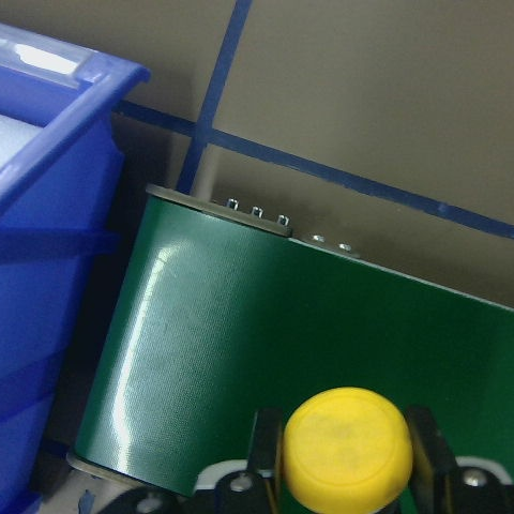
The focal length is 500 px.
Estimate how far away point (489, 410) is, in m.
0.264
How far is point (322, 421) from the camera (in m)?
0.144
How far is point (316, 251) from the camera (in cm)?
25.9
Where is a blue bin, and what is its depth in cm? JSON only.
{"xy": [32, 235], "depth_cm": 23.1}
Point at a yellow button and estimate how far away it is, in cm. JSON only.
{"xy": [346, 438], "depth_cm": 14.0}
